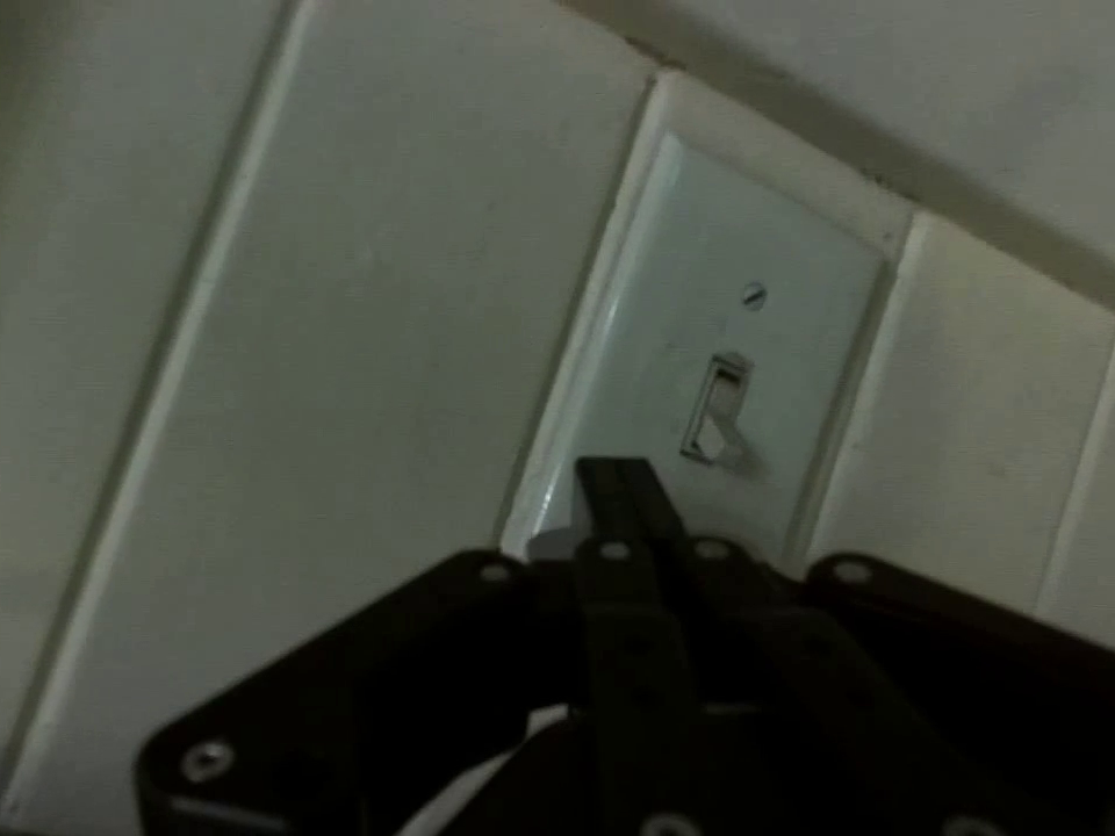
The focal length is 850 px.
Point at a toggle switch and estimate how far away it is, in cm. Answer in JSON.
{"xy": [712, 445], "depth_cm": 20.5}
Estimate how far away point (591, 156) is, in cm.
19.7
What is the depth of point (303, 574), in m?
0.18
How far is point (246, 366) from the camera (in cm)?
17.5
